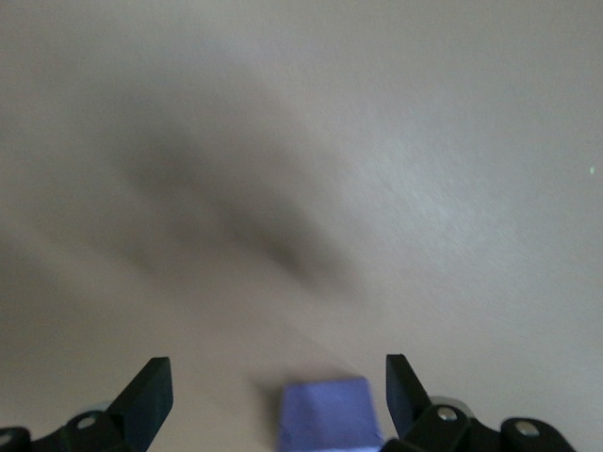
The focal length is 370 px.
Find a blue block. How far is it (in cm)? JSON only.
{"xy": [330, 416], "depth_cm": 21.0}
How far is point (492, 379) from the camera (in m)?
0.246
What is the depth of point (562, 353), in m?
0.240
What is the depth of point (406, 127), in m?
0.217
